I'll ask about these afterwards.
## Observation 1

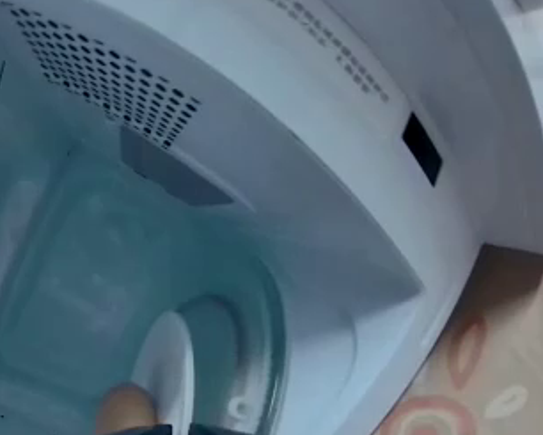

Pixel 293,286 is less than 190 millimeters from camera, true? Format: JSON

{"result": true}

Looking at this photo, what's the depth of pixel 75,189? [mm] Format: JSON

{"result_mm": 228}

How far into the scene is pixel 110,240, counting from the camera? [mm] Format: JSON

{"result_mm": 246}

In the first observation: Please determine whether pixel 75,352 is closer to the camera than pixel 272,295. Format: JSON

{"result": false}

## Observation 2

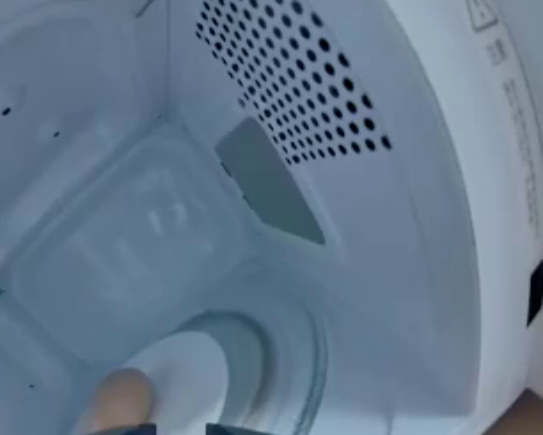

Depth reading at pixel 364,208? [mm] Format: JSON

{"result_mm": 89}

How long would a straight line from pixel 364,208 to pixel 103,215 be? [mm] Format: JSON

{"result_mm": 241}

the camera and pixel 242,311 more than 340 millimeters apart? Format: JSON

{"result": false}

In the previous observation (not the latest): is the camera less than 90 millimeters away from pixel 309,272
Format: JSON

{"result": false}

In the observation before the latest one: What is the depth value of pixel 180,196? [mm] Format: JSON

{"result_mm": 205}

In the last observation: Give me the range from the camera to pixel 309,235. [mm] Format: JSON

{"result_mm": 143}

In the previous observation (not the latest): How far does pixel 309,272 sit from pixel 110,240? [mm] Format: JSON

{"result_mm": 215}

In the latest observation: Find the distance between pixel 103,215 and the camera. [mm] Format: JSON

{"result_mm": 235}

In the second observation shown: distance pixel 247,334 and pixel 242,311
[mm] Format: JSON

{"result_mm": 32}

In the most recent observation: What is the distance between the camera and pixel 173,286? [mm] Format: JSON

{"result_mm": 261}

